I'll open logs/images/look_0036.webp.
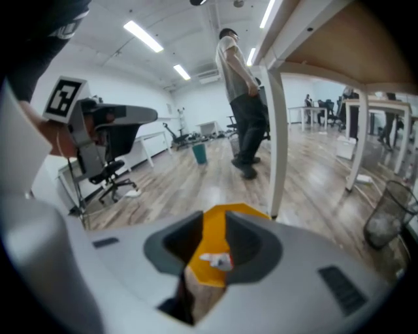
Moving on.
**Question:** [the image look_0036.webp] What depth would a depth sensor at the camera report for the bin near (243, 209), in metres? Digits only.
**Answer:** 0.28

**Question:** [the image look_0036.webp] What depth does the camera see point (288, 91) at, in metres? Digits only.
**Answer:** 3.60

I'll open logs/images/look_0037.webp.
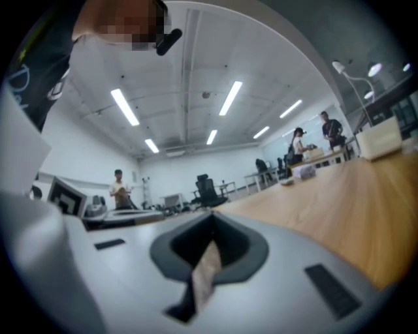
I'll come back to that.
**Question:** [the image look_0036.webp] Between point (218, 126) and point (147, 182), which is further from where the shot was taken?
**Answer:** point (218, 126)

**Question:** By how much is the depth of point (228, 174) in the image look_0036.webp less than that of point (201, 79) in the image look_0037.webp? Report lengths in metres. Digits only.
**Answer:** 1.17

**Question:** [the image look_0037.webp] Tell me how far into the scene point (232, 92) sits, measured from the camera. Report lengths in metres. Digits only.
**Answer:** 2.03

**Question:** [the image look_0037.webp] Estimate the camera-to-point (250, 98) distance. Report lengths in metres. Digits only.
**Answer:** 3.43

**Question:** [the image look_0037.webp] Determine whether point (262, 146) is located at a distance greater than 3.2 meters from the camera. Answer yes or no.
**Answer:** yes

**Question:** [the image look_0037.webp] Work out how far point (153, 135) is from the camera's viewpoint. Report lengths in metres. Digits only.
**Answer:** 3.90

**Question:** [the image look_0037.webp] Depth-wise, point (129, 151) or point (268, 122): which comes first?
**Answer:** point (129, 151)

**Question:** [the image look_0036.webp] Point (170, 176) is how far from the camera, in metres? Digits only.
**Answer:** 1.36

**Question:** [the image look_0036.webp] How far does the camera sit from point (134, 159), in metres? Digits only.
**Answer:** 2.45

